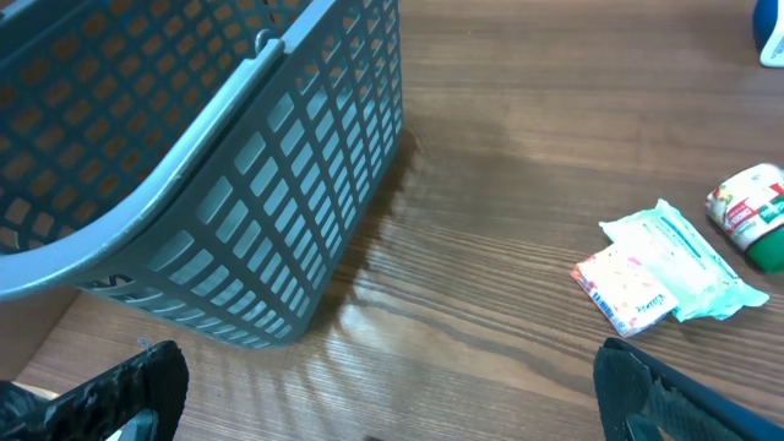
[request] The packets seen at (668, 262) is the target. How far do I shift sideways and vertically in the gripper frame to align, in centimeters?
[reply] Shift 25 cm right and 12 cm down.
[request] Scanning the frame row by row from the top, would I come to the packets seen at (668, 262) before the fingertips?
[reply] Yes.
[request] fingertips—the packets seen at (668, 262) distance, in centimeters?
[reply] I estimate 37 cm.
